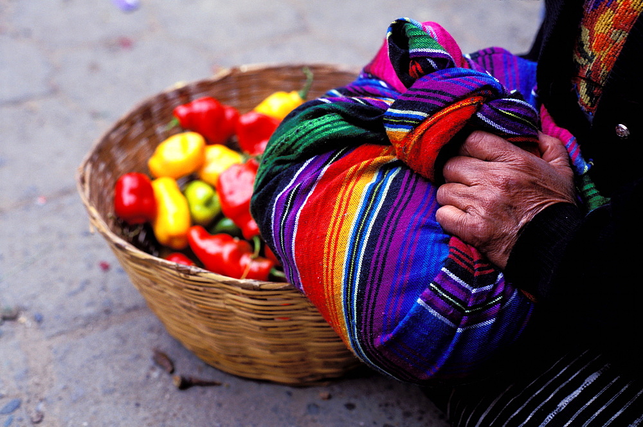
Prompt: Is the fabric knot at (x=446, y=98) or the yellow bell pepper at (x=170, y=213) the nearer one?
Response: The fabric knot

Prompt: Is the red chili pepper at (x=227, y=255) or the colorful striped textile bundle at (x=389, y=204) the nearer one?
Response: The colorful striped textile bundle

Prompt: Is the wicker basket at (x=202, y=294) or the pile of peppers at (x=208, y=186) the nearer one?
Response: The wicker basket

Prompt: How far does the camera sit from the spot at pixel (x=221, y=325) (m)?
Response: 0.866 m

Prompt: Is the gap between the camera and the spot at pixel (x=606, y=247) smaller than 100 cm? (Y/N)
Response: Y

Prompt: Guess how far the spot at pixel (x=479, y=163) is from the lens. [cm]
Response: 71.4 cm

